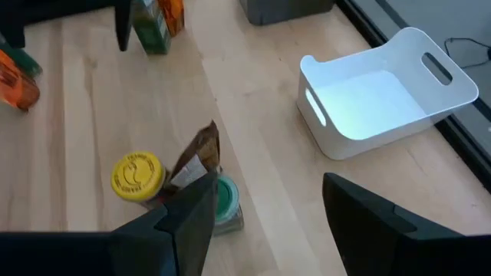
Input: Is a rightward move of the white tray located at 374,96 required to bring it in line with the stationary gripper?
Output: no
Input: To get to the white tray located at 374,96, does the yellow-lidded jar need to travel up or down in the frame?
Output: up
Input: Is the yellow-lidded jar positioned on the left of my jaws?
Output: yes
